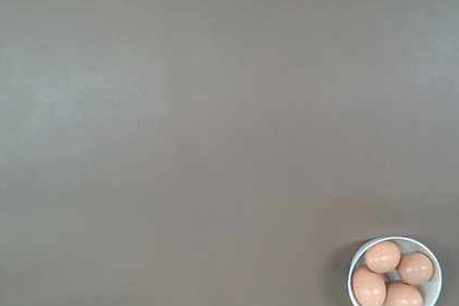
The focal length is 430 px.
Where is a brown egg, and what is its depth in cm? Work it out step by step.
Location: (404, 301)
Edges: (386, 296), (422, 301)
Size in the image = sqrt((422 - 386)**2 + (301 - 296)**2) = 36 px
Actual size ~ 4.4 cm
Distance from the camera = focal length * actual size / size in the image = 430 * 4.4 / 36 = 52.6 cm
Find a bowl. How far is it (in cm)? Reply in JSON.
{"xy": [429, 290], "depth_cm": 54.3}
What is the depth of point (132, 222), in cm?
58.0
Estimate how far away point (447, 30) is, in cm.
53.8
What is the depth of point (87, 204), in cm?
57.9
